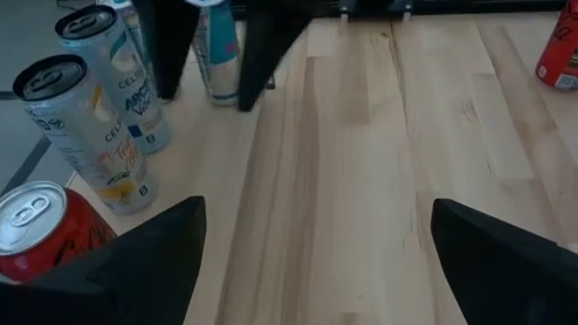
How much distance separates the camera from the spot at (x=466, y=105)? Use a full sentence. -> The photo places the spot at (x=466, y=105) at a depth of 50.6 cm.
Note to self: check how much farther the spot at (x=429, y=87) is from the camera than the spot at (x=501, y=181). Use a full sentence. -> In this image, the spot at (x=429, y=87) is behind the spot at (x=501, y=181) by roughly 11.0 cm.
Find the distance between the spot at (x=294, y=130) and the camera. Use a full sentence. -> From where the picture was taken, the spot at (x=294, y=130) is about 50.3 cm away.
